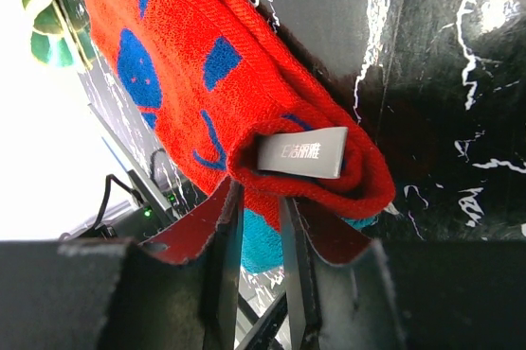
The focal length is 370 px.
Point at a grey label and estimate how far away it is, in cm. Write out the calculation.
Position in the image: (311, 153)
Edge pixels: (300, 174), (303, 132)
Span in the image = √((303 − 300)² + (174 − 132)²) = 42 px
True span ≈ 1.3 cm
Depth = focal length × true span / span in the image = 370 × 1.3 / 42 = 11.5 cm
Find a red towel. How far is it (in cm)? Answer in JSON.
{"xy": [209, 75], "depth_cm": 15.1}
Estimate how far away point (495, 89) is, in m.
0.078
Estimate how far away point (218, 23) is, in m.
0.138
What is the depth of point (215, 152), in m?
0.189
